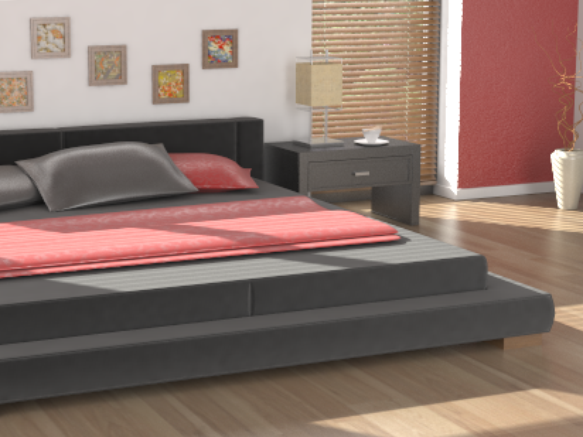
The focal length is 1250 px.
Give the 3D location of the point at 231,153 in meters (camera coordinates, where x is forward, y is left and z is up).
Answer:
(6.39, 0.31, 0.33)

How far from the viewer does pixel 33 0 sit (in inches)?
235

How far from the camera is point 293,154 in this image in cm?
633

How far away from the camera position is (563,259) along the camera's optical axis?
233 inches

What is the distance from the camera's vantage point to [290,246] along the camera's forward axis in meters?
4.57

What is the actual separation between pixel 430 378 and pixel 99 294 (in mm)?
1112

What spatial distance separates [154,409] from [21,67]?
2.69 metres

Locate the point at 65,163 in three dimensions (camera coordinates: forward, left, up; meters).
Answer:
(5.44, 0.99, 0.24)

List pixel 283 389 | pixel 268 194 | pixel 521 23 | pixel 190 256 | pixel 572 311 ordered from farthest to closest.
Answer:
pixel 521 23
pixel 268 194
pixel 572 311
pixel 190 256
pixel 283 389

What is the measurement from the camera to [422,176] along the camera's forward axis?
7.51 meters

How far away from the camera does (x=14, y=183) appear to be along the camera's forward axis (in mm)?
5369

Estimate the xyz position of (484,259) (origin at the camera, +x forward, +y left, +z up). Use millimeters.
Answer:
(4577, -675, -142)

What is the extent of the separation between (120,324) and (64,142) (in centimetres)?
219

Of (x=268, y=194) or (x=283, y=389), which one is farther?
(x=268, y=194)

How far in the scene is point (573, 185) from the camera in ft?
23.2

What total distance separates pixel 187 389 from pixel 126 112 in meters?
2.57

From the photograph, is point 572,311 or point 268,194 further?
point 268,194

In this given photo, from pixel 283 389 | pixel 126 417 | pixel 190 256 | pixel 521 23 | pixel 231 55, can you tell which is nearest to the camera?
pixel 126 417

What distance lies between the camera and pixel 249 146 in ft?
21.1

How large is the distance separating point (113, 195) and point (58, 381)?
1.77 m

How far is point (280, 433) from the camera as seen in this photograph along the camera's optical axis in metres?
3.66

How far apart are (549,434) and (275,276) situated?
3.33 feet

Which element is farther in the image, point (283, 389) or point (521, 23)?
point (521, 23)
